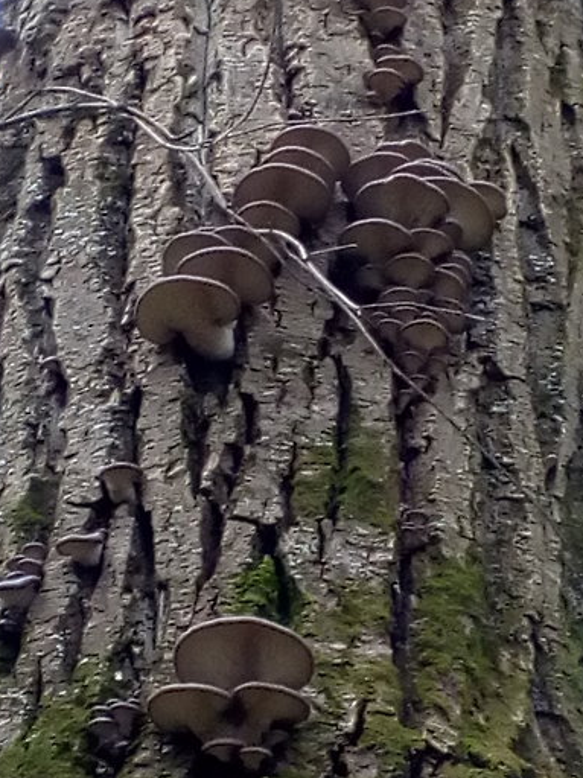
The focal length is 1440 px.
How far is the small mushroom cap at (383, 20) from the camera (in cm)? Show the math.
Opposite edges: (364, 18), (407, 18)
Actual size ≈ 7.6 cm
Size in pixels = 407 − 364 = 43 px
Distance = focal length × actual size ÷ size in pixels = 1440 × 7.6 ÷ 43 = 254.5 cm
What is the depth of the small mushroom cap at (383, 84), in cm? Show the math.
Opposite edges: (370, 72), (397, 98)
Actual size ≈ 6.3 cm
Size in pixels = √((397 − 370)² + (98 − 72)²) = 37 px
Distance = focal length × actual size ÷ size in pixels = 1440 × 6.3 ÷ 37 = 245.2 cm
